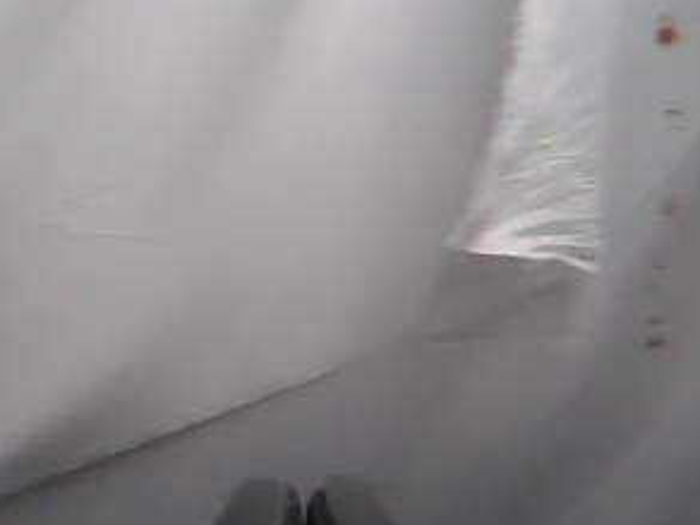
Input: Check whether the distance from the camera to the surface at x=413, y=25 exceeds 51 cm. True or false?
Output: true
Input: For this image, determine the depth of the surface at x=269, y=447. Reply in plain English.
Output: Somewhere near 104.5 cm.
Input: Estimate how far the surface at x=192, y=370 lies from the surface at x=13, y=447 in the physical scene. Reply in plain English.
Output: Approximately 19.0 cm.
Input: Can you tell how far the surface at x=25, y=444 is from the camera? Reply in plain English.
Output: Approximately 106.2 cm.
Input: Compute the depth of the surface at x=13, y=447 in camera coordinates. Reply in plain English.
Output: About 106.4 cm.
Input: Give the 3D distance separating the surface at x=413, y=25 and the surface at x=269, y=447. Reply in plain English.
Output: Looks like 38.9 cm.
Input: Find the distance between the surface at x=665, y=463 and the camera. Reply in plain English.
Output: Maybe 100.9 cm.
Input: Depth to the surface at x=192, y=370, please. Reply in plain English.
Output: 102.6 cm.
